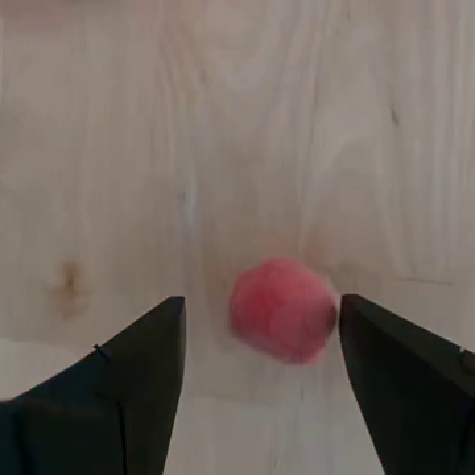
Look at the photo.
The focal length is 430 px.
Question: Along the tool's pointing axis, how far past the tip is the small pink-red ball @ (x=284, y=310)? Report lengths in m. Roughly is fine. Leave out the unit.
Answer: 0.01

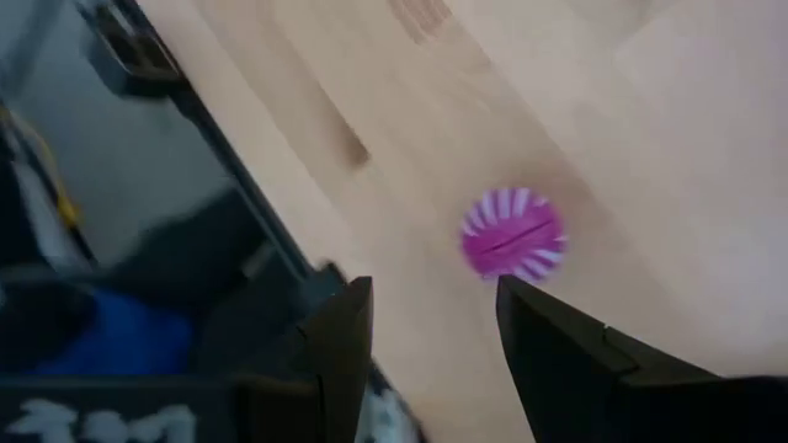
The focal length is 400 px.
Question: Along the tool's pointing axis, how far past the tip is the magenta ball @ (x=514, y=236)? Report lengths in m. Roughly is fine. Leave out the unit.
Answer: 0.09

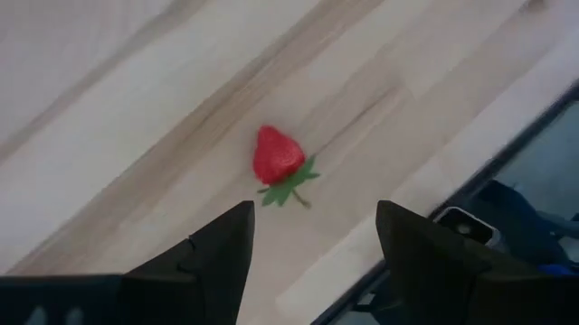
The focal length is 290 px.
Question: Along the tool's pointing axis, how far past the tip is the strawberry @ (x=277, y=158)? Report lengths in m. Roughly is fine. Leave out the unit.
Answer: 0.06

